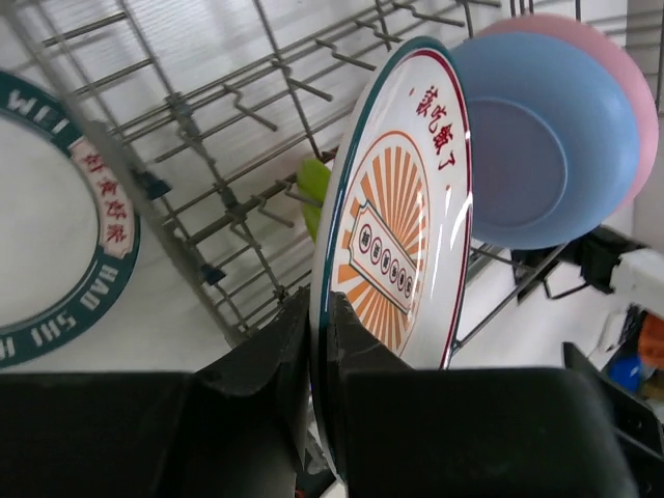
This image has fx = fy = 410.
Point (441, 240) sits 25.1cm from the camera.
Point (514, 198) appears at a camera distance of 33.9cm.
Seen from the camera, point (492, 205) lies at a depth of 35.8cm.
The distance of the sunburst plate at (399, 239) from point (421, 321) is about 6.1cm.
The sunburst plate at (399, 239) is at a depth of 20.8cm.
